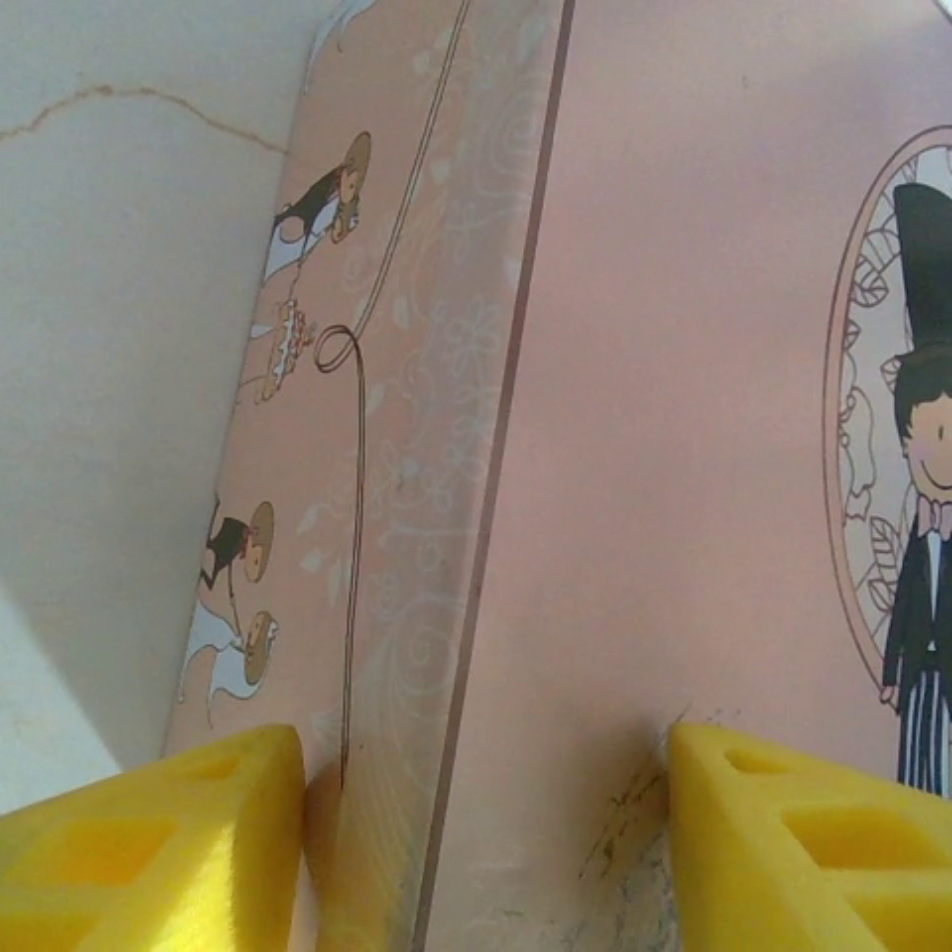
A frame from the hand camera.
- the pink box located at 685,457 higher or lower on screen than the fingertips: higher
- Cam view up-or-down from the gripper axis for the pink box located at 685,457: up
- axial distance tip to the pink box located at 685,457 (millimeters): 19
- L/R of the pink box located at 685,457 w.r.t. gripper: right
